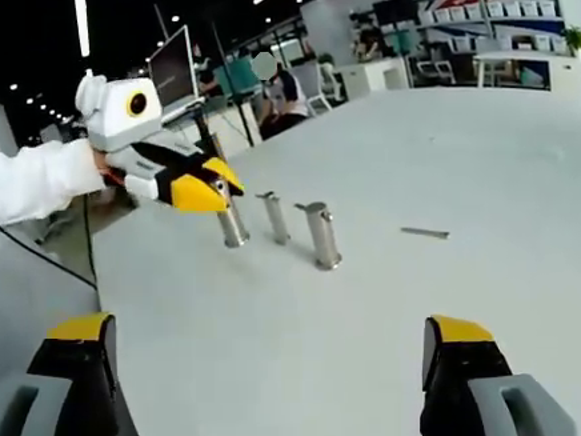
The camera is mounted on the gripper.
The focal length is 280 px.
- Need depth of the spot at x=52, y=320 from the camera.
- 0.214 m.
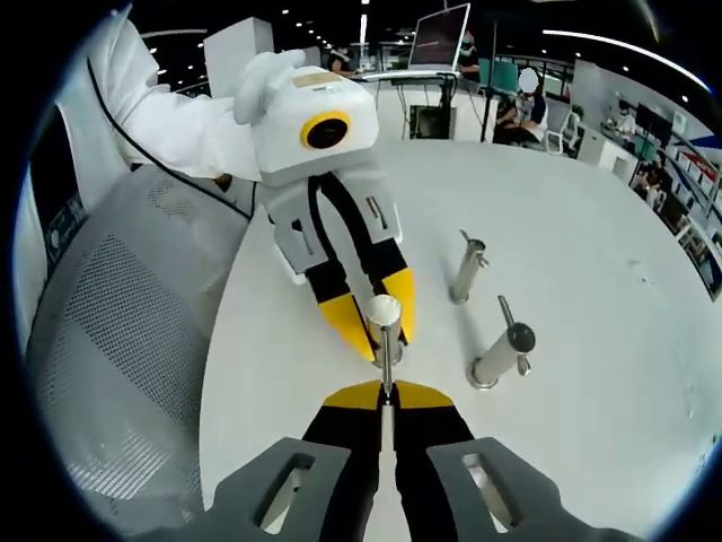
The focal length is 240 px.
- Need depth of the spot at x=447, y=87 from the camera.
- 0.594 m.
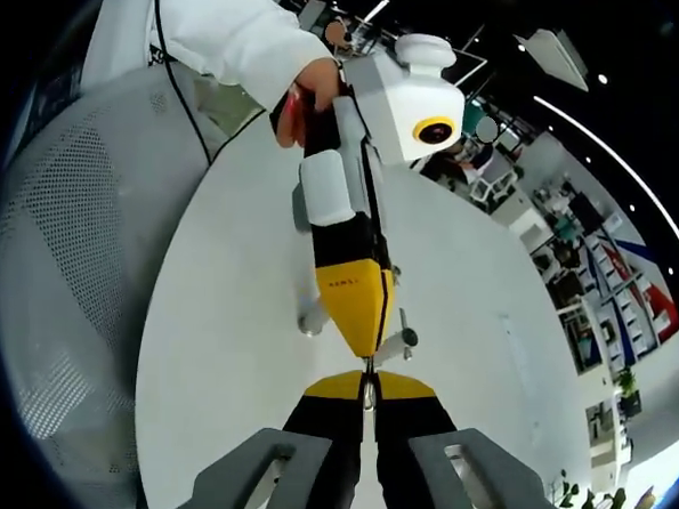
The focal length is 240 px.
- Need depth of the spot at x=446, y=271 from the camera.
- 0.412 m.
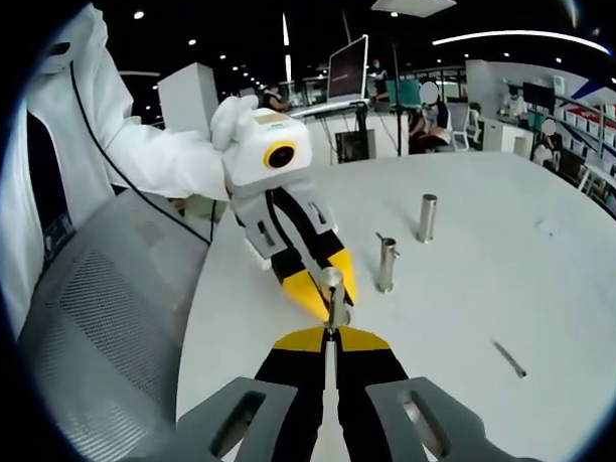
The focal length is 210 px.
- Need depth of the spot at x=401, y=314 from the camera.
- 0.181 m.
